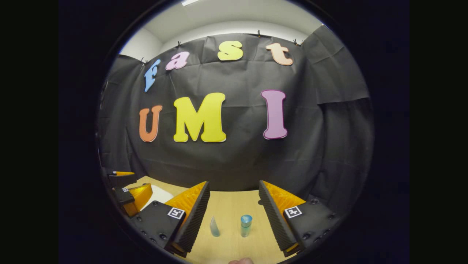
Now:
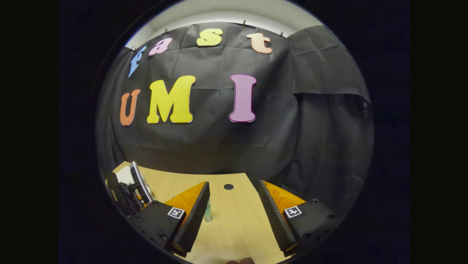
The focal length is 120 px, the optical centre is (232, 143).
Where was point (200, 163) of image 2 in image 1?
[234, 181]
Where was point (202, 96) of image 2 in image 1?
[234, 114]
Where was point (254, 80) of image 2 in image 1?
[283, 95]
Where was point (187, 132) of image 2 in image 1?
[220, 151]
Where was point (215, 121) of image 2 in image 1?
[250, 139]
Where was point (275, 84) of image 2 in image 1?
[300, 97]
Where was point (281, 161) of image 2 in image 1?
[311, 173]
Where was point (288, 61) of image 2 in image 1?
[308, 70]
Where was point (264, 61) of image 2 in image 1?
[288, 74]
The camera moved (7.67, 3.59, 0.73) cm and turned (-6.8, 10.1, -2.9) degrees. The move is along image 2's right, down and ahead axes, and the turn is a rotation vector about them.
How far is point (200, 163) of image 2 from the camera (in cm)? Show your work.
In image 1: (234, 181)
Lens distortion: too large to triangulate
Depth ≈ 75.6 cm
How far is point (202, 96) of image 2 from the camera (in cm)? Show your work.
In image 1: (234, 114)
Lens distortion: too large to triangulate
Depth ≈ 64.3 cm
